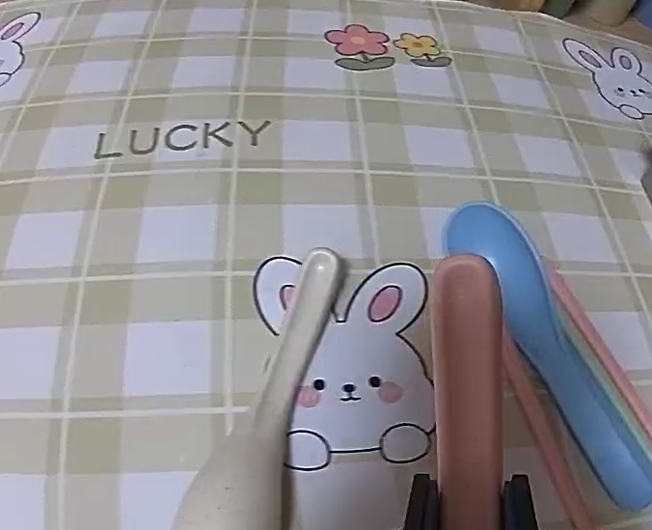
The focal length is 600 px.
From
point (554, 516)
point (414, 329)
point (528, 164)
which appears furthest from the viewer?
point (528, 164)

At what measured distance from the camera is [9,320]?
23.0cm

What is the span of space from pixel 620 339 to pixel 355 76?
21.3 centimetres

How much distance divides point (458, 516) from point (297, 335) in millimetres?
134

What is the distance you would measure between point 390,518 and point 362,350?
6.8cm

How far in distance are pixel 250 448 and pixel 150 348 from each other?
0.189ft

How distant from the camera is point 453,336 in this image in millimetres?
133

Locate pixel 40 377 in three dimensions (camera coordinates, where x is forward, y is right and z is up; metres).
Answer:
(0.216, -0.117, -0.040)

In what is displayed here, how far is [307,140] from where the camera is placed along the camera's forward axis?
0.307m

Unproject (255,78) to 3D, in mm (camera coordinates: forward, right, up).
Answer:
(336, -45, 108)

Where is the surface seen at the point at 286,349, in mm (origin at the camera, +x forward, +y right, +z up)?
(233, -16, -33)

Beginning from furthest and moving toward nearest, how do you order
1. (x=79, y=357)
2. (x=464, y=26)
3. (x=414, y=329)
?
(x=464, y=26) → (x=414, y=329) → (x=79, y=357)

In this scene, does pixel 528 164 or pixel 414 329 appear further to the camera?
pixel 528 164

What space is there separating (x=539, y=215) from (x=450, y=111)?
8.7 cm

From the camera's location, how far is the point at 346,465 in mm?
206

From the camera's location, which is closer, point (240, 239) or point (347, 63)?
point (240, 239)

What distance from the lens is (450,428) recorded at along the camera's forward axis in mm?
126

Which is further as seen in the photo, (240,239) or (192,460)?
(240,239)

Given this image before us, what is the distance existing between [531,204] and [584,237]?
0.033m

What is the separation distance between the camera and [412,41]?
14.91 inches

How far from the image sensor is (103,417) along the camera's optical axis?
8.24 inches

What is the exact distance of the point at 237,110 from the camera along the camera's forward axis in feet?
1.039

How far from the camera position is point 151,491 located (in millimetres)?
194
